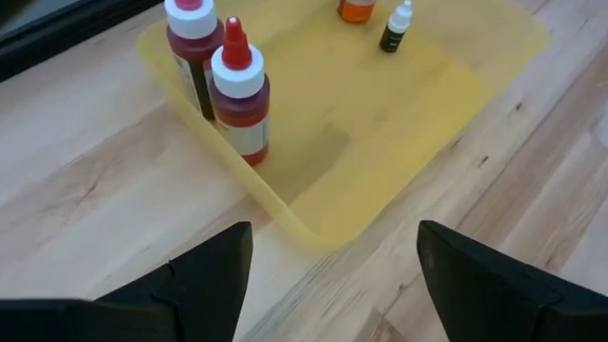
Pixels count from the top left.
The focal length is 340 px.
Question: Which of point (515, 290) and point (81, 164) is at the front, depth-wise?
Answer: point (515, 290)

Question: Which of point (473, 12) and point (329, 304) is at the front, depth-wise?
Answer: point (329, 304)

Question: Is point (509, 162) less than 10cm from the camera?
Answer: no

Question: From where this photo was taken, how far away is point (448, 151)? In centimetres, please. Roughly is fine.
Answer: approx. 29cm

